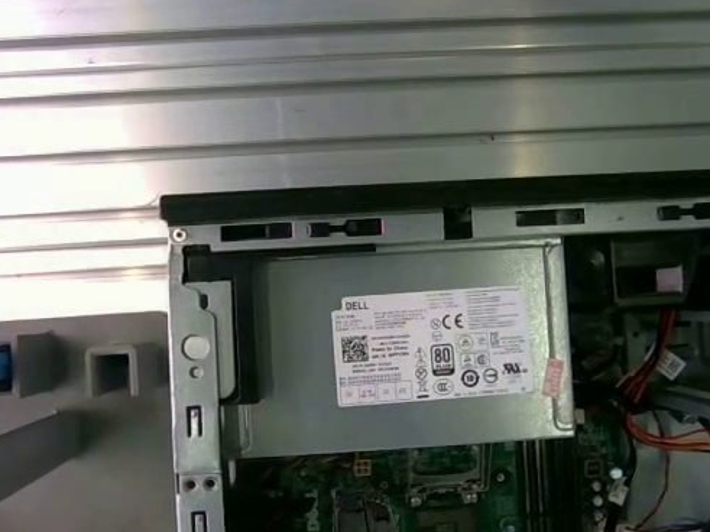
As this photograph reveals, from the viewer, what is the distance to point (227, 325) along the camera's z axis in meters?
0.21

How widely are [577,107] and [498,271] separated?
22.9 centimetres

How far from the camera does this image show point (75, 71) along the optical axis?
1.244 ft

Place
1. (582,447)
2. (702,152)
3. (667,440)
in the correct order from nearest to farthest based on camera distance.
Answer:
(667,440) < (582,447) < (702,152)

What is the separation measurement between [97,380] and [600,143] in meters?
0.36

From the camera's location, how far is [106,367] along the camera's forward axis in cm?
33.3

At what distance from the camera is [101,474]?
1.169 ft

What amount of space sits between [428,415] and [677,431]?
0.756 ft

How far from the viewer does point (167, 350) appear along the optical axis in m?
0.37

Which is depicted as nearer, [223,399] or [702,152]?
[223,399]

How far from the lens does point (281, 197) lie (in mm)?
212

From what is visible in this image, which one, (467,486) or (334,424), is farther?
(467,486)

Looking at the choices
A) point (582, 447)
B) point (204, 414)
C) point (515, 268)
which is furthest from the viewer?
point (582, 447)

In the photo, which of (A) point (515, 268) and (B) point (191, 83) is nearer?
(A) point (515, 268)

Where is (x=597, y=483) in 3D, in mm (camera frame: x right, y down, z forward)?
(150, 135, 353)

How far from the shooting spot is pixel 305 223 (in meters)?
0.21

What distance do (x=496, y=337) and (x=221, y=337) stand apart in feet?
0.35

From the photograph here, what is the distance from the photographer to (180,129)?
1.252 ft

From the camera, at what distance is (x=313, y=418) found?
8.61 inches

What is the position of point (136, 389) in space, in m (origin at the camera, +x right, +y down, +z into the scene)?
(-0.127, 0.072, 0.324)

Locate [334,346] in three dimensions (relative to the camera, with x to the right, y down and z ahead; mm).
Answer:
(-8, 31, 221)

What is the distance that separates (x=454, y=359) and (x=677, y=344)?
23.3 centimetres

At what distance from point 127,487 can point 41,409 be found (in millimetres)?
76
